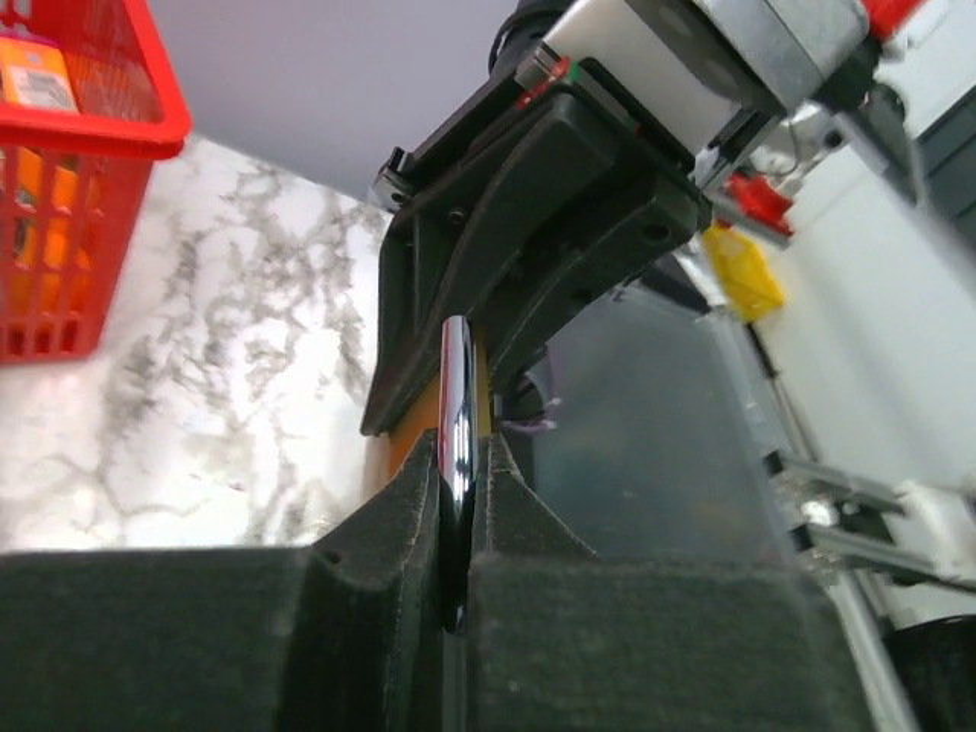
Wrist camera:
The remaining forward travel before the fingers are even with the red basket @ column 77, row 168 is 0.198m.
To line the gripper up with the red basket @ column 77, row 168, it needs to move 0.210m left.
